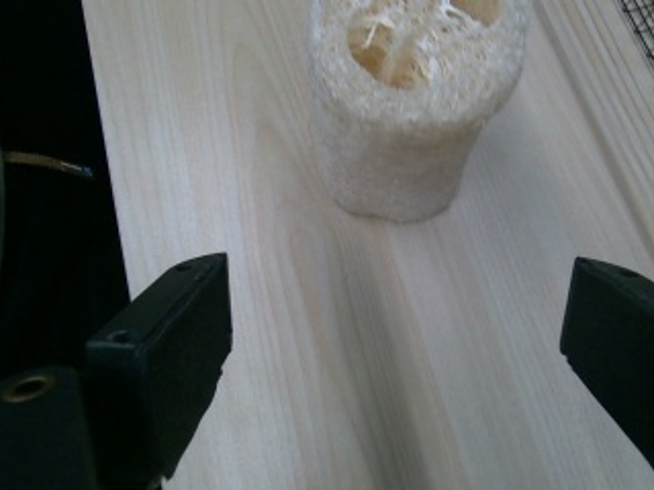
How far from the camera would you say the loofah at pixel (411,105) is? 4.3 inches.
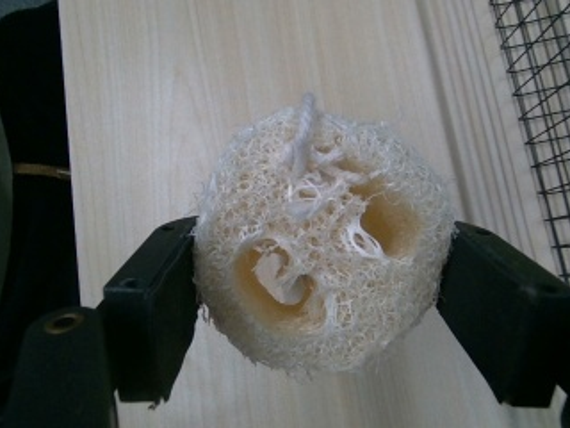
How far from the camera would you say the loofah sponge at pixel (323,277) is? 2.9 inches.
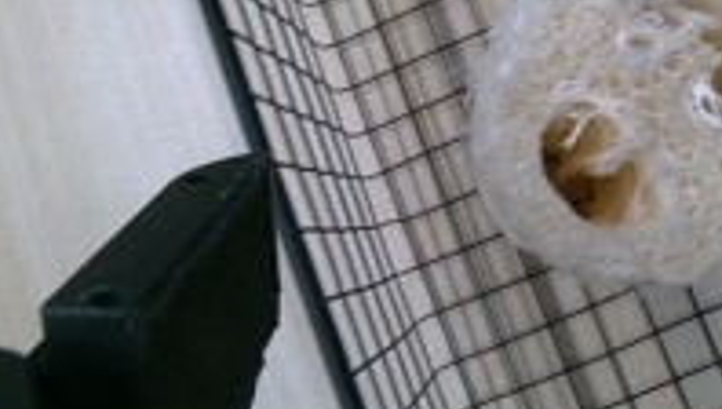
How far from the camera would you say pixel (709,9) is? 4.8 inches.
